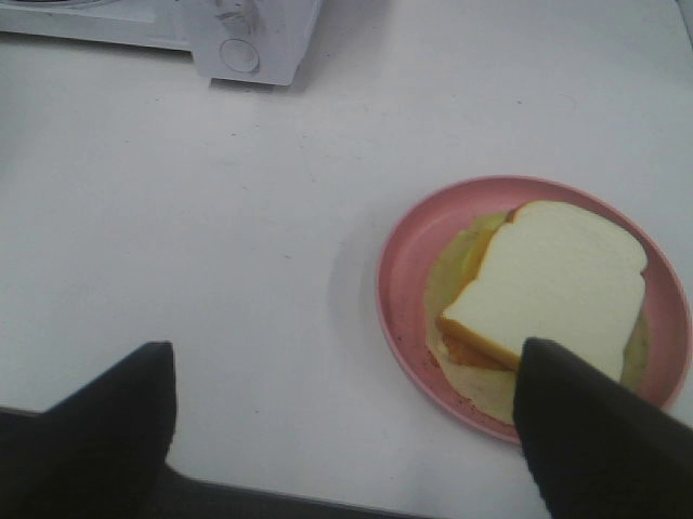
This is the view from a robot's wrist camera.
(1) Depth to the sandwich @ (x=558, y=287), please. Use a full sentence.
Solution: The camera sees the sandwich @ (x=558, y=287) at a depth of 35.2 centimetres.
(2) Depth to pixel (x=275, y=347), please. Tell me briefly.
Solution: The depth at pixel (x=275, y=347) is 38.3 centimetres.
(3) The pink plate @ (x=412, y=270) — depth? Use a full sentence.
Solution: From the viewpoint of this photo, the pink plate @ (x=412, y=270) is 40.8 centimetres away.
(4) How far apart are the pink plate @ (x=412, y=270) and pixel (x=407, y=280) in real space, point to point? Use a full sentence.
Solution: In the real scene, the pink plate @ (x=412, y=270) and pixel (x=407, y=280) are separated by 0.9 centimetres, point to point.
